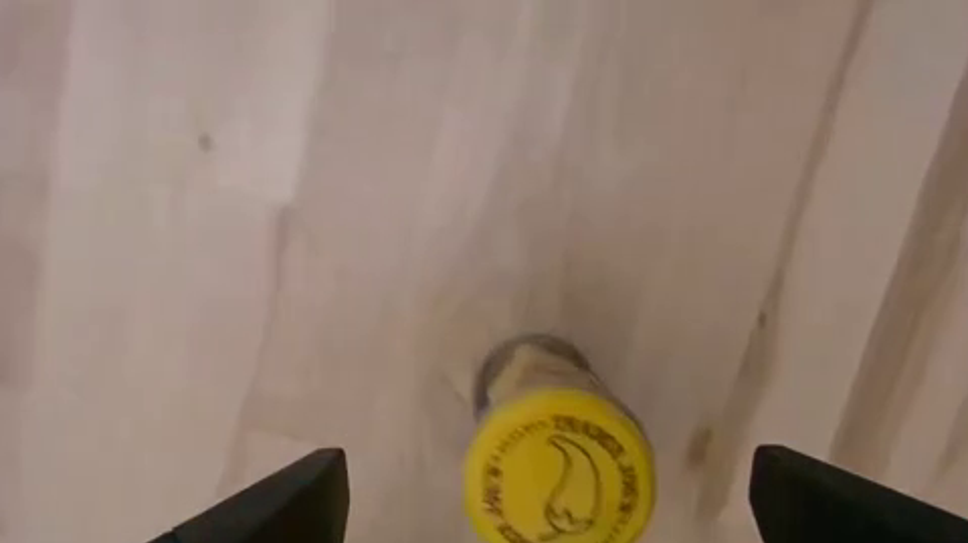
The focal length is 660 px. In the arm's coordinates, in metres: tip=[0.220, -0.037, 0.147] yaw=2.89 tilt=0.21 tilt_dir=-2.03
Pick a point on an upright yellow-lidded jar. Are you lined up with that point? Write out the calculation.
Upright yellow-lidded jar: pixel (560, 485)
Spot straight below the gripper: (516, 420)
Offset right in the image ≈ 0.011 m
Offset up in the image ≈ -0.016 m
Image right, in the arm's axes = (cos(yaw), sin(yaw)) = (cos(2.89), sin(2.89)) = (-0.969, 0.249)
Image up, in the arm's axes = (-sin(yaw), cos(yaw)) = (-0.249, -0.969)
Move = offset right * image right + offset up * image up = 0.011 * (-0.969, 0.249) + (-0.016) * (-0.249, -0.969) = (-0.007, 0.018) m
Goal = tip + move = (0.220, -0.037) + (-0.007, 0.018) = (0.213, -0.019) m
Distance to move = sqrt((-0.007)^2 + 0.018^2) = 0.019 m
Lined up (within 0.02 m)? 0.019 < 0.02, so yes
